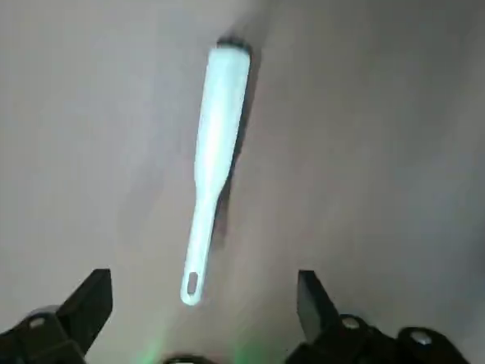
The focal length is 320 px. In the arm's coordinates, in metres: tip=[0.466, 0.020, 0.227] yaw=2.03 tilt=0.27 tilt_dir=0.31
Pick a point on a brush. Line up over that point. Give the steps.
Brush: pixel (218, 134)
Spot straight below the gripper: (225, 151)
Gap right in the picture ≈ -0.008 m
Gap up in the picture ≈ 0.018 m
Picture right, in the arm's axes = (cos(yaw), sin(yaw)) = (cos(2.03), sin(2.03)) = (-0.443, 0.896)
Picture up, in the arm's axes = (-sin(yaw), cos(yaw)) = (-0.896, -0.443)
Move = gap right × picture right + gap up × picture up = -0.008 × (-0.443, 0.896) + 0.018 × (-0.896, -0.443) = (-0.013, -0.015) m
New position = tip + move = (0.466, 0.020) + (-0.013, -0.015) = (0.453, 0.005) m
Distance to move = √((-0.013)² + (-0.015)²) = 0.01985 m
Lined up before the move (within 0.02 m)? 0.01985 < 0.02, so yes
